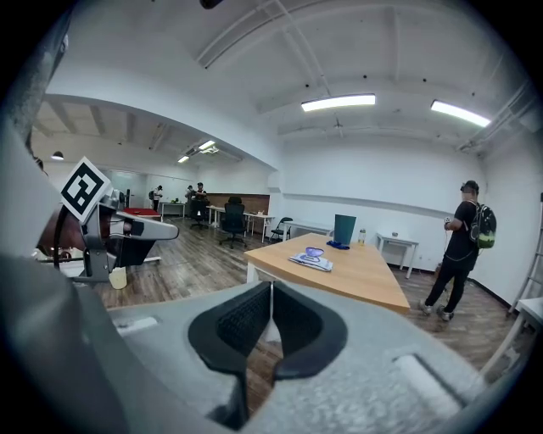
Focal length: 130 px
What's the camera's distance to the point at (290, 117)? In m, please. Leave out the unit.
2.669
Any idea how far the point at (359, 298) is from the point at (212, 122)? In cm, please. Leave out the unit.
265.7
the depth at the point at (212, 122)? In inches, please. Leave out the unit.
67.3
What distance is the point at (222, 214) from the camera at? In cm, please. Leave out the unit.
492.9
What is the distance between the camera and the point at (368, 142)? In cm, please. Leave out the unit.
242.0
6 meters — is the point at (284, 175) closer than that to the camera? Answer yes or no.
yes
